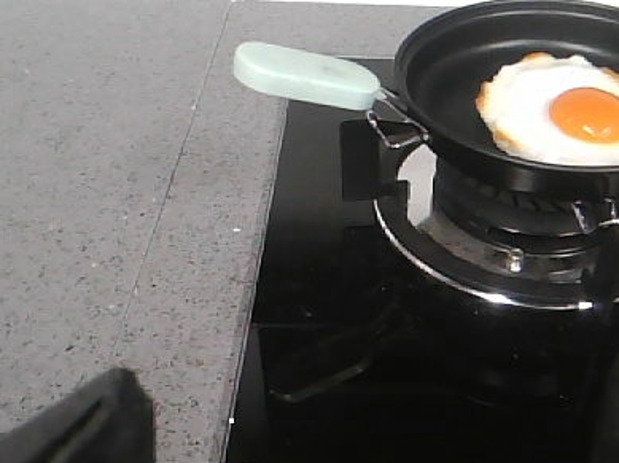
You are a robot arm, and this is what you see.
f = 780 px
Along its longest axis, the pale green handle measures 64 mm.
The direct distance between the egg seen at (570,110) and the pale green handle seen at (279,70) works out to 144 mm.
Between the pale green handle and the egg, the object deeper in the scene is the egg.
